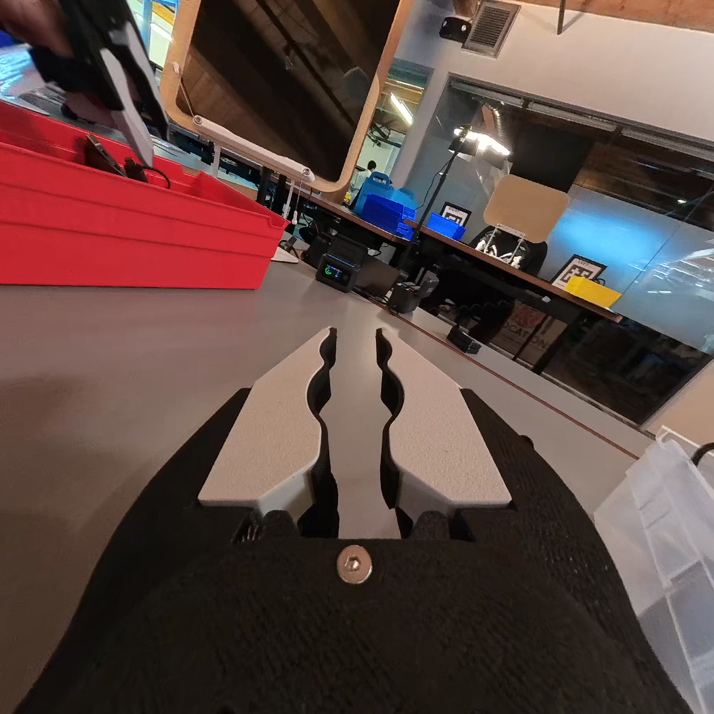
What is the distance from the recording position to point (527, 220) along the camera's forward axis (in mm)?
1500

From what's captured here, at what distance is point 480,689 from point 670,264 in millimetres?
4270

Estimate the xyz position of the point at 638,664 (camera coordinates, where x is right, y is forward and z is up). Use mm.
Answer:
(40, 43, -44)

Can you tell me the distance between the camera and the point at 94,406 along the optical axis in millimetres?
177

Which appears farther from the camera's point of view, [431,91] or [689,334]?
[431,91]

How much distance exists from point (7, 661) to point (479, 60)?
185.73 inches

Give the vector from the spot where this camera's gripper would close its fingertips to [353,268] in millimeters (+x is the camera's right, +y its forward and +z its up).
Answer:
(-7, 416, 154)

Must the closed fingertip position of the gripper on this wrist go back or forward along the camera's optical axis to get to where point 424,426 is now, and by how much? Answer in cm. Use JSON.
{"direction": "back", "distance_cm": 7.2}

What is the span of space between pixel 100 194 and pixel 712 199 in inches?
175.00

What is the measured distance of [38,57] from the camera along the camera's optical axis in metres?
0.26

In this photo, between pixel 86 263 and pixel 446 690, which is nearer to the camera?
pixel 446 690

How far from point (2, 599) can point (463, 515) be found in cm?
15.8

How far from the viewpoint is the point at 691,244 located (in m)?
2.81

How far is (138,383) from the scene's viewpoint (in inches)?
8.04

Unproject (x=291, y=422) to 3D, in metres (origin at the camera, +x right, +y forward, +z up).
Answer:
(-0.018, 0.083, -0.018)

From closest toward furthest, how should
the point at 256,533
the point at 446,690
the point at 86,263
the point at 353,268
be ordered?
the point at 446,690 < the point at 256,533 < the point at 86,263 < the point at 353,268

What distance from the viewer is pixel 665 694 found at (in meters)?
0.04

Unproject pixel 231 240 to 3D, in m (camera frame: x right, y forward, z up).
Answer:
(-0.145, 0.345, 0.134)

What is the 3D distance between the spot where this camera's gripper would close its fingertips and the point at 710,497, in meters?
0.21

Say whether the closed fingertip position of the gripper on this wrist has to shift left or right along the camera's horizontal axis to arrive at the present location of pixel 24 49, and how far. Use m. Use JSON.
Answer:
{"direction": "left", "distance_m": 0.658}

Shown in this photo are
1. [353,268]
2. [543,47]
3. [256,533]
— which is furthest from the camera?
[543,47]

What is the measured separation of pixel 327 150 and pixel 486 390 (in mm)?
511

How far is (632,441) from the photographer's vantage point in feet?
1.72

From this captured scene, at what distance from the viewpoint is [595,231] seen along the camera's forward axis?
10.245 feet

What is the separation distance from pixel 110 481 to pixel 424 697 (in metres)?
0.17

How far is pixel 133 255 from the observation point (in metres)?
0.28

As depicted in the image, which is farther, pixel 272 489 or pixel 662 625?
pixel 662 625
